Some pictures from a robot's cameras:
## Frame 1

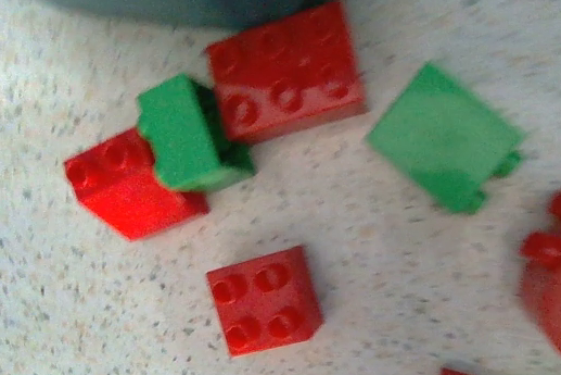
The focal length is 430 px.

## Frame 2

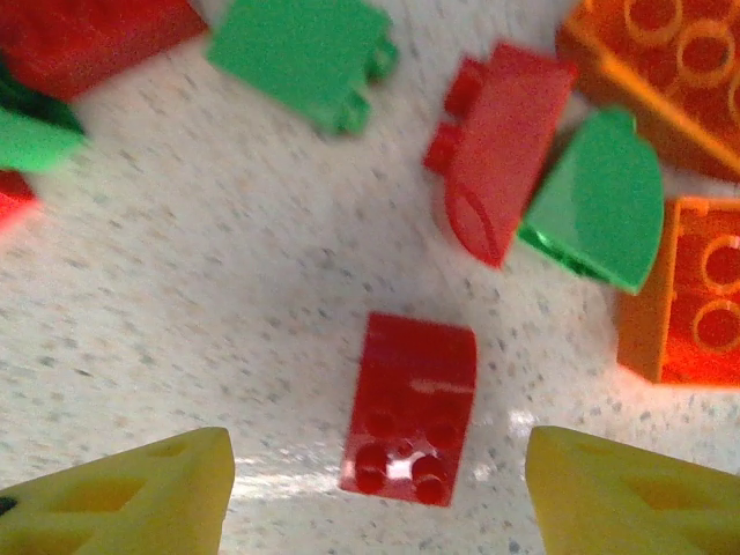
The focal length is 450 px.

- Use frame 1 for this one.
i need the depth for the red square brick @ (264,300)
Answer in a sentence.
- As far as I can tell, the red square brick @ (264,300) is 14.5 cm from the camera.
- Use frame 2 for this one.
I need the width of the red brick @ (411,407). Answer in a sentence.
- The real width of the red brick @ (411,407) is roughly 3.1 cm.
